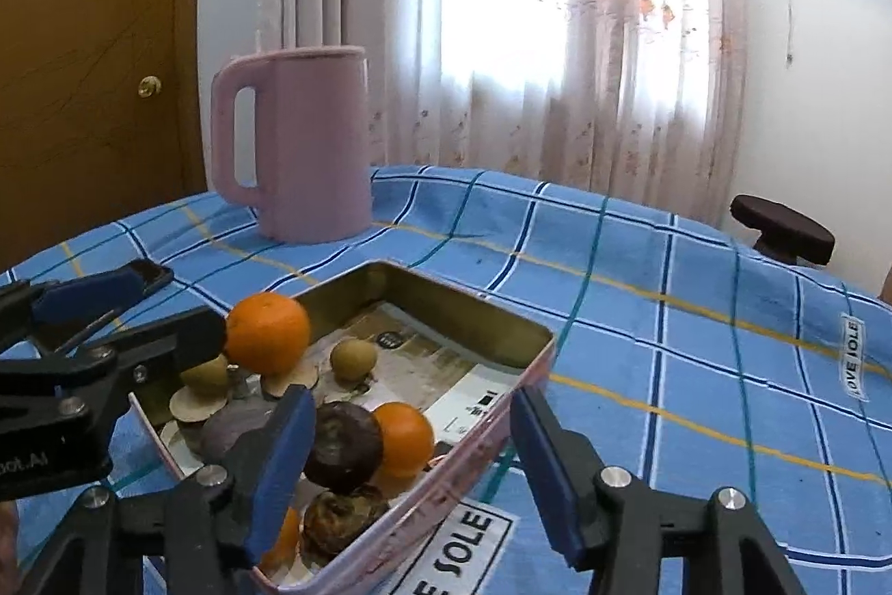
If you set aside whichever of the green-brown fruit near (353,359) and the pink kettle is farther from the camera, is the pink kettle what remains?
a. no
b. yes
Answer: a.
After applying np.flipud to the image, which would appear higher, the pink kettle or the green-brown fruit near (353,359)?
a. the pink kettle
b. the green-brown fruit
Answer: b.
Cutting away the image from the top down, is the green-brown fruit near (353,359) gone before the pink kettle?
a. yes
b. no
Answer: b.
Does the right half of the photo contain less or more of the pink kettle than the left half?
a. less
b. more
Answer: a.
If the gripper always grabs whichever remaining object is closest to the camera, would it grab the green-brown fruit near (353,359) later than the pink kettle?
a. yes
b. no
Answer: b.
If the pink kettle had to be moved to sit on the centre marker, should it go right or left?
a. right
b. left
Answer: a.
